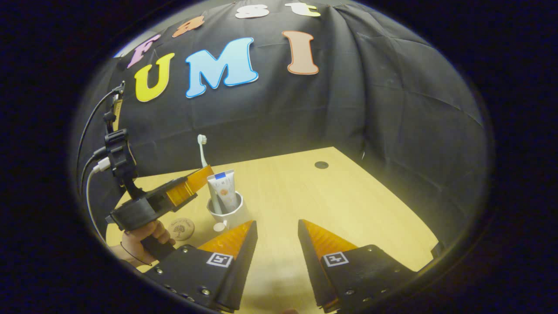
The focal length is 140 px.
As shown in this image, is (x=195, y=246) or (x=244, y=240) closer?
(x=244, y=240)

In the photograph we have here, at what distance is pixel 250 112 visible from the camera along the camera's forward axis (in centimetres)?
57.9

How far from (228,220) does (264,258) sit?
11.5cm

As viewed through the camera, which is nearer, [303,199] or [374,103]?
[303,199]

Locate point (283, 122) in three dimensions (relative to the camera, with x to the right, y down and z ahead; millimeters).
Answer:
(17, -203, 625)

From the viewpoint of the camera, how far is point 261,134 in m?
0.633

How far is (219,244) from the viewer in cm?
8.7

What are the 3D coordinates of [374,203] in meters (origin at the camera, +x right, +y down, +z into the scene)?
(0.256, 0.131, 0.297)

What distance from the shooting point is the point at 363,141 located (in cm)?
71.8

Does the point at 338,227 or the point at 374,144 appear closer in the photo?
the point at 338,227

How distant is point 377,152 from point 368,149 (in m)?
0.077

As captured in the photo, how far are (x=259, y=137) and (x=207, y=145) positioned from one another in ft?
0.844

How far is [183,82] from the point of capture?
457mm

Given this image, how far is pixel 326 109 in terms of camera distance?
0.630 metres

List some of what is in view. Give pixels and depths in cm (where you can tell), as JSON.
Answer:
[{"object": "white cup", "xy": [231, 214], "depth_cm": 21.7}, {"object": "round wooden coaster", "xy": [181, 229], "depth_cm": 25.7}, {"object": "white toothpaste tube", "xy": [224, 189], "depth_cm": 21.6}, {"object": "toothbrush", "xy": [202, 141]}, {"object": "wooden table", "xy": [331, 200], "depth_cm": 34.1}]

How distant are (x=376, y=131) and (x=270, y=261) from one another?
2.443ft

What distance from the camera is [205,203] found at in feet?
1.190

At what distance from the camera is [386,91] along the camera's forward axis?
0.433 m
